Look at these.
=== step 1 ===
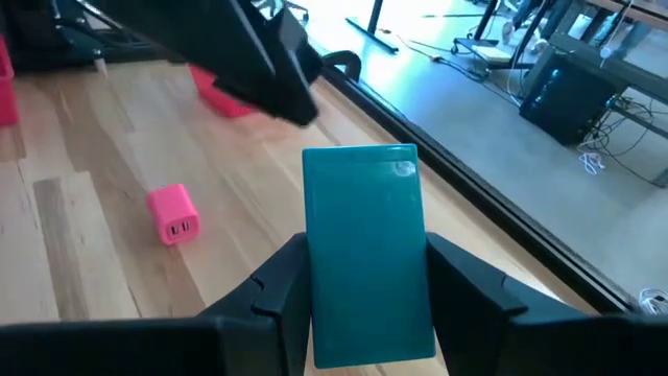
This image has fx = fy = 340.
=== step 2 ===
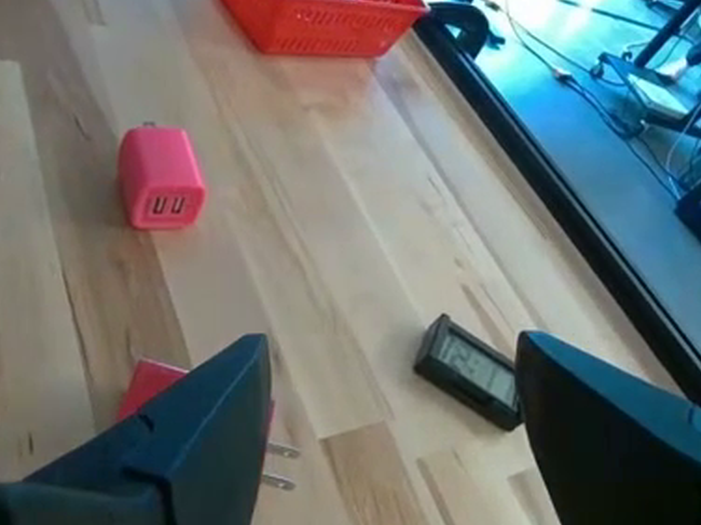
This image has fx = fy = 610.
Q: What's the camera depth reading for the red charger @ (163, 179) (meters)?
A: 0.281 meters.
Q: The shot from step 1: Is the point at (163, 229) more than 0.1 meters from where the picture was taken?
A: Yes.
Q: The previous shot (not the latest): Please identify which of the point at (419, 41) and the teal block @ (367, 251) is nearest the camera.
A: The teal block @ (367, 251).
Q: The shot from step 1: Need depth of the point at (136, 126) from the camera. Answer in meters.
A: 0.398 meters.
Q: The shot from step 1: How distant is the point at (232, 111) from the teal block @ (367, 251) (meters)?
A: 0.395 meters.
